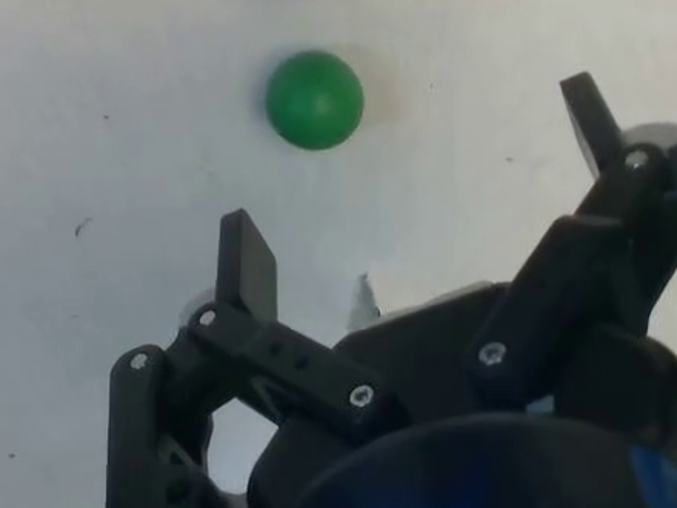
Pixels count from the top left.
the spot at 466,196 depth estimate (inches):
19.2
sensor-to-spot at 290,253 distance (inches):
20.0
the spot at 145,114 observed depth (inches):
17.8
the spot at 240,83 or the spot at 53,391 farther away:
spot at 53,391
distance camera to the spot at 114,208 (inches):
19.2
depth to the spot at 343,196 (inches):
19.1
